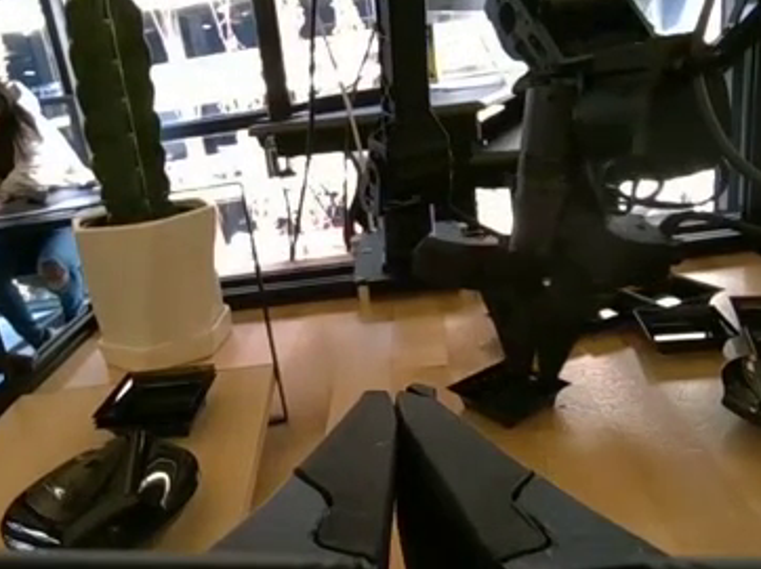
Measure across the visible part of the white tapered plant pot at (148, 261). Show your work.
Physical size ≈ 11.8 cm
Opposite edges: (90, 296), (217, 279)
Apparent size = √((217 − 90)² + (296 − 279)²) = 128 px
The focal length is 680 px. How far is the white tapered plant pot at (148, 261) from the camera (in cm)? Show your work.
Depth = focal length × physical size ÷ apparent size = 680 × 11.8 ÷ 128 = 62.7 cm
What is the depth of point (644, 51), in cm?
38.6
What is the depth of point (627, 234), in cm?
41.4
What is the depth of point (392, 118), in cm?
66.9
